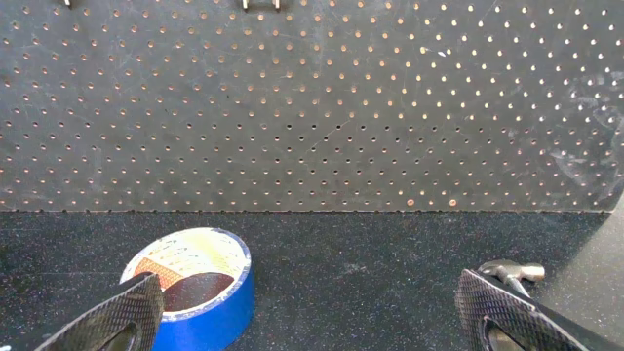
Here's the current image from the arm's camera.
[request] For someone opposite the camera, to bring the hammer at (505, 269) closer to the tape roll at (198, 258), should I say move it to your right or left?
[reply] right
[request] Is the horizontal gap from the hammer at (505, 269) to the left edge bigger than half the image width?
[reply] yes
[request] Which side of the tape roll at (198, 258) would you tap to send it toward the middle of the picture, left or right?
[reply] left
